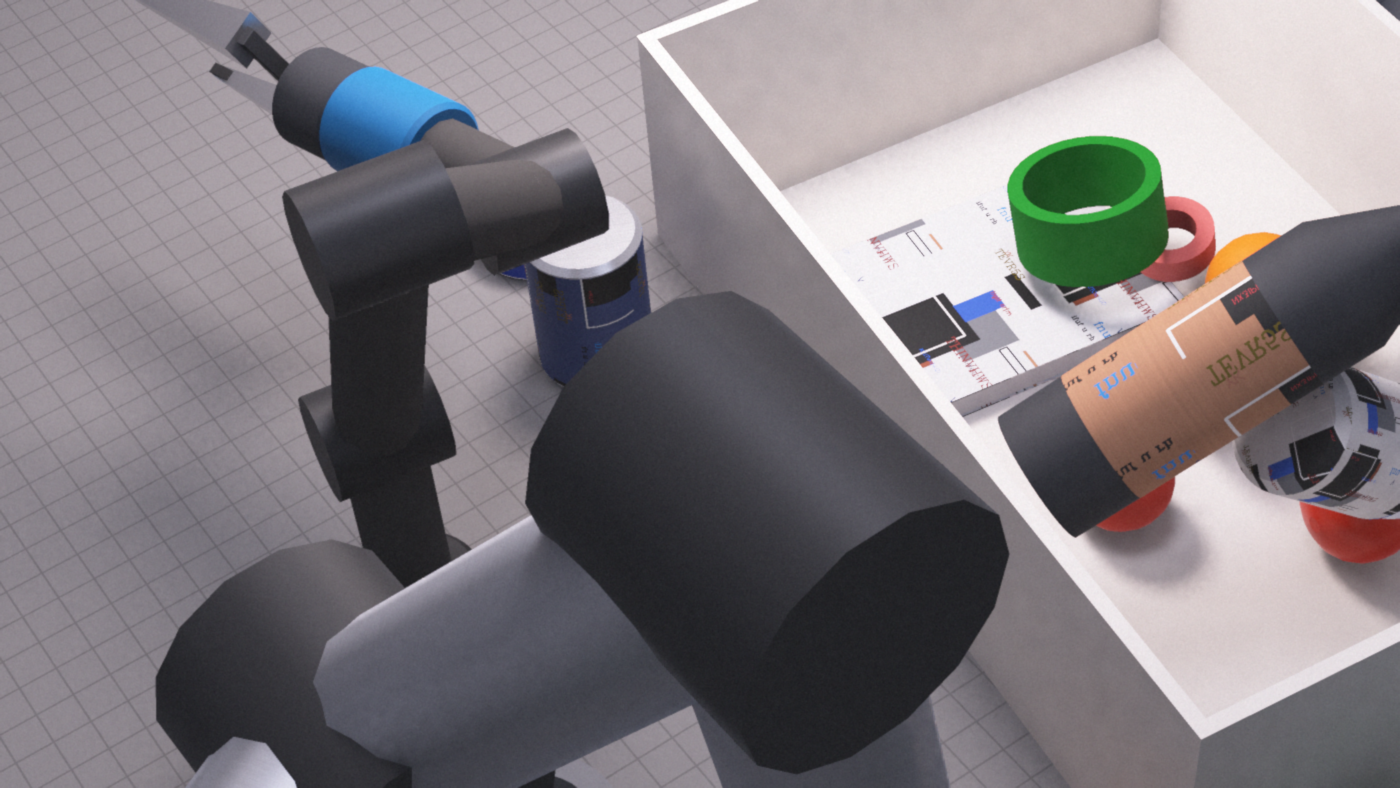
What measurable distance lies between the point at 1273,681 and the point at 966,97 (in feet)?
1.647

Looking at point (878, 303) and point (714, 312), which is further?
point (878, 303)

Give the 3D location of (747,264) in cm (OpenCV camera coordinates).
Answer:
(2.9, -7.9, 153.6)

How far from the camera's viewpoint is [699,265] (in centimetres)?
162.8

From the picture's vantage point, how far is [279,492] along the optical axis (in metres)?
1.554

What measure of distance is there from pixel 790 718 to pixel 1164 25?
3.556 ft

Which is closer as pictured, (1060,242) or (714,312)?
(714,312)

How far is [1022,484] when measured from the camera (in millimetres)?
1517

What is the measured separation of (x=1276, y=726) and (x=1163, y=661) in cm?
20.7

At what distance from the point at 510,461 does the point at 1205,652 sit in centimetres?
43.6

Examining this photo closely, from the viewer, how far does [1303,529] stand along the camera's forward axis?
148.1 centimetres

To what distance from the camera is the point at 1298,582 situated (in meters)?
1.455

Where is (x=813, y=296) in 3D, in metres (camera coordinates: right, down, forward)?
(0.065, -0.056, 1.448)

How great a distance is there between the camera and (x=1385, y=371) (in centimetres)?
155.9

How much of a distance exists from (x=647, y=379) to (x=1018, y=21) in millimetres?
959

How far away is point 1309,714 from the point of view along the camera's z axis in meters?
1.226

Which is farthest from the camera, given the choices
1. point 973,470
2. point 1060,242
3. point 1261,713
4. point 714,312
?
point 1060,242

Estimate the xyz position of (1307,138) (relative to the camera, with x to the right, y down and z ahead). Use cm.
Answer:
(39.7, -16.7, 165.4)

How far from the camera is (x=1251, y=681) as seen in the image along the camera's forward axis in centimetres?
141.1

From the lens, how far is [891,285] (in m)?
1.610

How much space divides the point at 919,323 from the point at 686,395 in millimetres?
803

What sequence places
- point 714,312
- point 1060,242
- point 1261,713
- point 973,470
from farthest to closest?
point 1060,242, point 973,470, point 1261,713, point 714,312

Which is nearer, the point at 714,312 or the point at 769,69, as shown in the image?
the point at 714,312
